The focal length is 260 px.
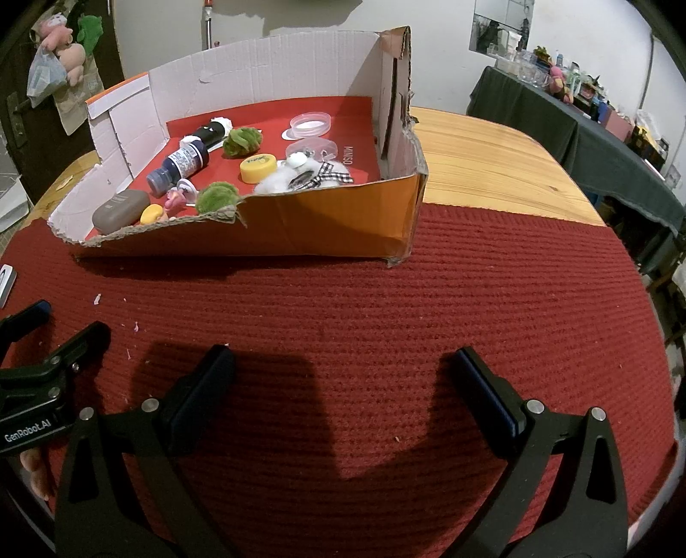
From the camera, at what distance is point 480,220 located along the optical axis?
165 mm

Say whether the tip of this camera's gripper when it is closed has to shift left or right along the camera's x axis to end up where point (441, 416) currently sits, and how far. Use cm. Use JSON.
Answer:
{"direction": "right", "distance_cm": 4.1}

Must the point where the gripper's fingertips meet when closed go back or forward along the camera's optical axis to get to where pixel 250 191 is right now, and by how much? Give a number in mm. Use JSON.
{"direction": "forward", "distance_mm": 50}

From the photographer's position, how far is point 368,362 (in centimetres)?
11.0

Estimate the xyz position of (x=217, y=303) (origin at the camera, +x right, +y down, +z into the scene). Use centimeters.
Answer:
(-6.4, 1.5, 12.6)

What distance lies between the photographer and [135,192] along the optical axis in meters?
0.154

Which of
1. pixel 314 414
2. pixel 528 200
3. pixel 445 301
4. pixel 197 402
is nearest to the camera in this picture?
pixel 197 402

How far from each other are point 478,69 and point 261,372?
53.75 inches

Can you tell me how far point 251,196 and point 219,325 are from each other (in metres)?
0.068

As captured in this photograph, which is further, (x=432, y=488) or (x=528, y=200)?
(x=528, y=200)

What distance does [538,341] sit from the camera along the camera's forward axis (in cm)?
11.1

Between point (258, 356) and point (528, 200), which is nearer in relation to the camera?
point (258, 356)

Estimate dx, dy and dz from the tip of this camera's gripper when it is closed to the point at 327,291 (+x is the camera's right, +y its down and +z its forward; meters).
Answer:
(-0.008, -0.028, 0.002)

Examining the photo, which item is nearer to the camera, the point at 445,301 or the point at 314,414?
the point at 314,414

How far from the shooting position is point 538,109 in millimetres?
531

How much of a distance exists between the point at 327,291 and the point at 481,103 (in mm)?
1252

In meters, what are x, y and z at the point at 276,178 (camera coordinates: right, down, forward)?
(-0.041, -0.061, 0.158)

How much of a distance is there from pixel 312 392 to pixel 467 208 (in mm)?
159

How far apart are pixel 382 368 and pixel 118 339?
0.147 m

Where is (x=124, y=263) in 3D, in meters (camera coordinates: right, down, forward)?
(-0.156, -0.008, 0.143)

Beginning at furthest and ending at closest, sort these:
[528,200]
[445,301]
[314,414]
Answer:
[528,200]
[445,301]
[314,414]

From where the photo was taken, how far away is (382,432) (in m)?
0.091

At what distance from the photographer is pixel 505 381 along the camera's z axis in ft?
0.248

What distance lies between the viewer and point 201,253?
0.129 m

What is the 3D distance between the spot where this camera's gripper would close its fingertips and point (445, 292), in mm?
60

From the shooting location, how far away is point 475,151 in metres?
0.242

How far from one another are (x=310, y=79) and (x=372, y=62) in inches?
2.63
